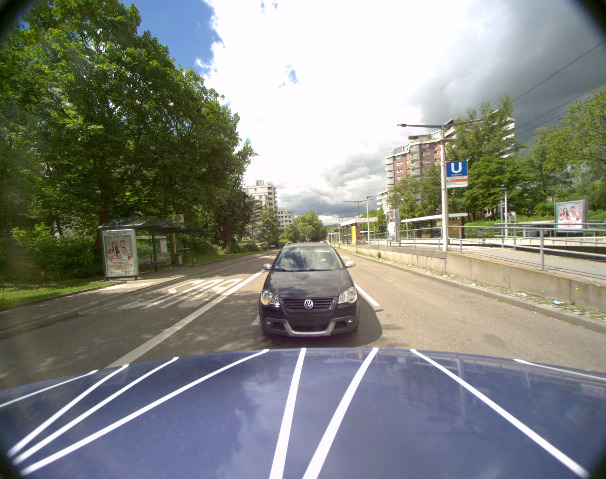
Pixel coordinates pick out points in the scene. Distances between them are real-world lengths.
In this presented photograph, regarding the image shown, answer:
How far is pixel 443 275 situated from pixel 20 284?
17192 mm

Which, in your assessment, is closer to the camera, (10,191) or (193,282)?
(10,191)

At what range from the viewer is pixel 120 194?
35.9 feet

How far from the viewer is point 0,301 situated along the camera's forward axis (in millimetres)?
7068

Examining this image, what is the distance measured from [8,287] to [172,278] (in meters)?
5.91

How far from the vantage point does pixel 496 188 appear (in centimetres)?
3543

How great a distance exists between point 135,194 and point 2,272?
7.68 metres

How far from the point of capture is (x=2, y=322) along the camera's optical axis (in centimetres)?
481

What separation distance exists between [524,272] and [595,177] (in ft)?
130

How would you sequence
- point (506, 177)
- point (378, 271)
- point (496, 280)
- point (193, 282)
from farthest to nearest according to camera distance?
point (506, 177), point (378, 271), point (193, 282), point (496, 280)

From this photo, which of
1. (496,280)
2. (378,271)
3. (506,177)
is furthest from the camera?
(506,177)

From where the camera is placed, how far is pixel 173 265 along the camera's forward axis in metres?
13.6

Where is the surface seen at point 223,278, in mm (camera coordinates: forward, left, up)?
(10320, 3902, -1758)

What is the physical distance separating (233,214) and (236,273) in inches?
770

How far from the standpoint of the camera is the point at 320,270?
438cm

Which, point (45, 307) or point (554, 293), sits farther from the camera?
point (45, 307)

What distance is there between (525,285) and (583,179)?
146ft

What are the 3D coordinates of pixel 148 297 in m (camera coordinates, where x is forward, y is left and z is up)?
(7.09, 5.17, -1.86)

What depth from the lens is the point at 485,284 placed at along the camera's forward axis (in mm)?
5835

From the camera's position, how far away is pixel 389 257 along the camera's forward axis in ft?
42.3

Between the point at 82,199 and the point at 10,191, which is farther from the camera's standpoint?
the point at 82,199

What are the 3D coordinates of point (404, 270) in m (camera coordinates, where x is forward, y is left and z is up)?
(9.90, -4.66, -1.32)

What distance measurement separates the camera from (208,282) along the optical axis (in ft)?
30.3
